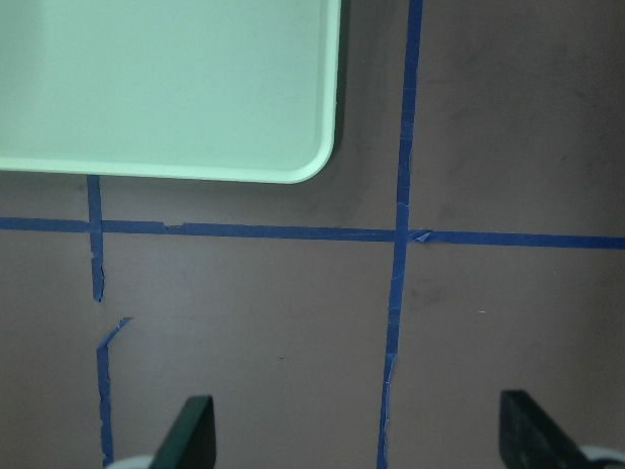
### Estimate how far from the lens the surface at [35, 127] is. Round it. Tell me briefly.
36 centimeters, roughly.

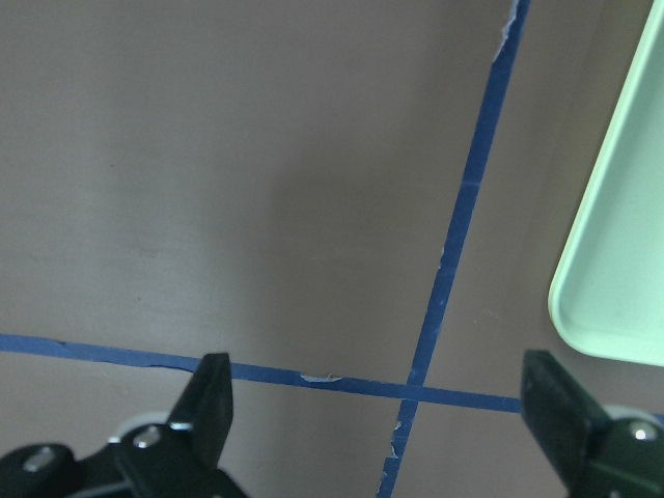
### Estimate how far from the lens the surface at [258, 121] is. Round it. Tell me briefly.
22 centimeters, roughly.

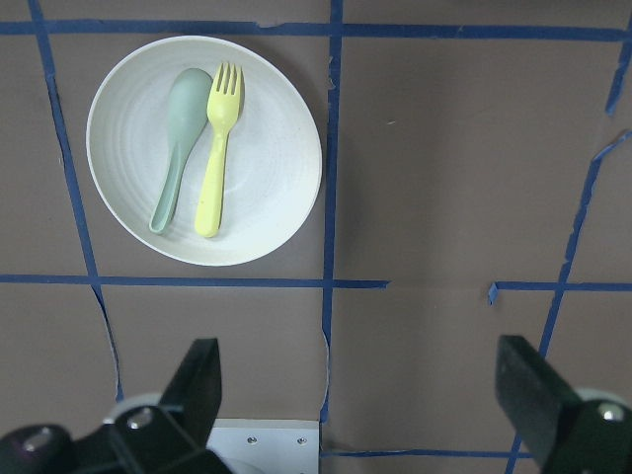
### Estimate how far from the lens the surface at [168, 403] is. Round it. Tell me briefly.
11 centimeters, roughly.

